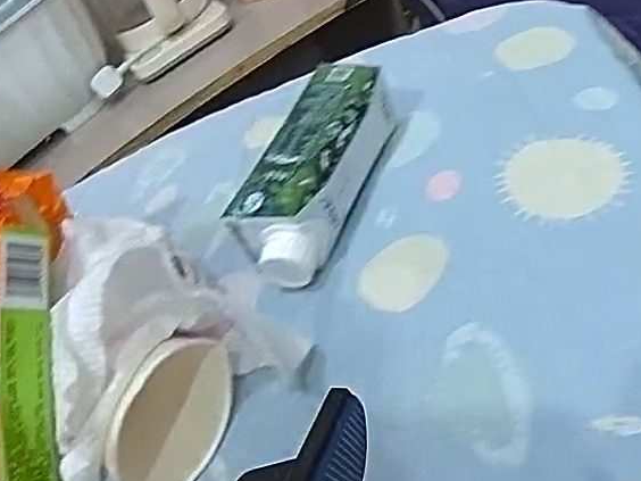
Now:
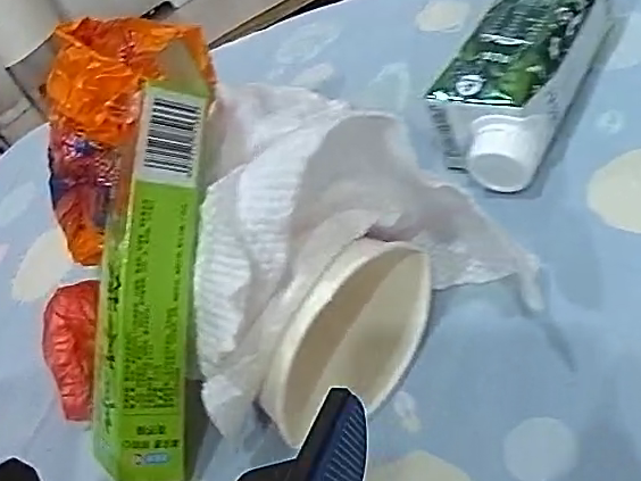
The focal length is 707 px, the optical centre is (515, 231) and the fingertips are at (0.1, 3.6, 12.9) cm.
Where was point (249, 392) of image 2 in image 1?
[94, 466]
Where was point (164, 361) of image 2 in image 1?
[37, 445]
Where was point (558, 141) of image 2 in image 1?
[343, 238]
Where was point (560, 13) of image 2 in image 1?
[331, 128]
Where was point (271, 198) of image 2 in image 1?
[88, 314]
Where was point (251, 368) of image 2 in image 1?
[92, 447]
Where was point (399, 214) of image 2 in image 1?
[197, 316]
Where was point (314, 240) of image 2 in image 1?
[131, 343]
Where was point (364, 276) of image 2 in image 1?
[171, 369]
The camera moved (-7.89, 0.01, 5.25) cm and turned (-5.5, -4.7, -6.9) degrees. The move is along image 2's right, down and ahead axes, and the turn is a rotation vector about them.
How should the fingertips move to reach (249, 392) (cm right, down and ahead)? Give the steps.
Match in image 1: (94, 466)
Lens distortion: too large to triangulate
Estimated depth: about 21.6 cm
Right of the camera: about -8.7 cm
Down from the camera: about 5.3 cm
From the fingertips = (right, down, depth) - fingertips = (-8.7, 5.3, 21.6) - (0.1, 3.6, 12.9) = (-8.8, 1.7, 8.7) cm
Between the fingers? no
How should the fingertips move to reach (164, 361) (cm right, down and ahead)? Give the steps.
Match in image 1: (37, 445)
Lens distortion: too large to triangulate
Estimated depth: about 23.0 cm
Right of the camera: about -12.7 cm
Down from the camera: about 4.7 cm
From the fingertips = (right, down, depth) - fingertips = (-12.7, 4.7, 23.0) - (0.1, 3.6, 12.9) = (-12.8, 1.1, 10.1) cm
Between the fingers? no
